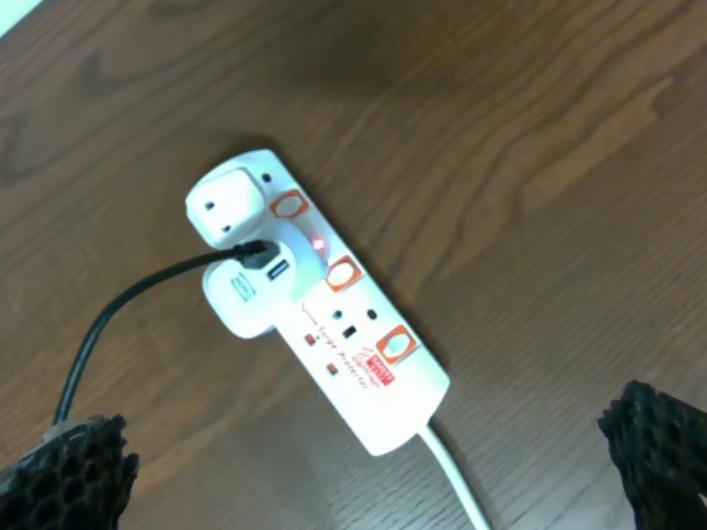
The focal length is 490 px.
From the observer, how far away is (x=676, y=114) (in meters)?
0.31

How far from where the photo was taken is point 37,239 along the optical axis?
14.15 inches

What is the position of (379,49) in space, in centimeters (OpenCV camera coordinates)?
(1.8, -14.7, 33.4)

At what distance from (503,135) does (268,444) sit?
25.7 cm

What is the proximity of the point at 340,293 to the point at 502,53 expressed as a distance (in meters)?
0.19

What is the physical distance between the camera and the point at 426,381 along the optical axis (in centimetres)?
29.5

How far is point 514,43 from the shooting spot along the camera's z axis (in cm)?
32.2

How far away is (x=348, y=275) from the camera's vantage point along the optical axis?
0.30 metres

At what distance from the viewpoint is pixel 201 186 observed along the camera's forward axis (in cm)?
31.2

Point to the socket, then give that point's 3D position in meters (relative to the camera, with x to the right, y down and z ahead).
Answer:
(322,304), at (-0.019, 0.024, 0.301)

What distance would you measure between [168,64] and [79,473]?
0.34 meters

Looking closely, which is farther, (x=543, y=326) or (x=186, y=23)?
(x=186, y=23)

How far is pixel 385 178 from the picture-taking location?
0.33m

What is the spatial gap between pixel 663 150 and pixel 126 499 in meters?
0.34

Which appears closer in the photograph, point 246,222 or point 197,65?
point 246,222

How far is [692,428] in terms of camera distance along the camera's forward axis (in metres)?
0.07

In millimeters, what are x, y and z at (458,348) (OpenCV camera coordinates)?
(67, 53, 314)

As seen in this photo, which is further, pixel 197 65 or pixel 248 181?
pixel 197 65
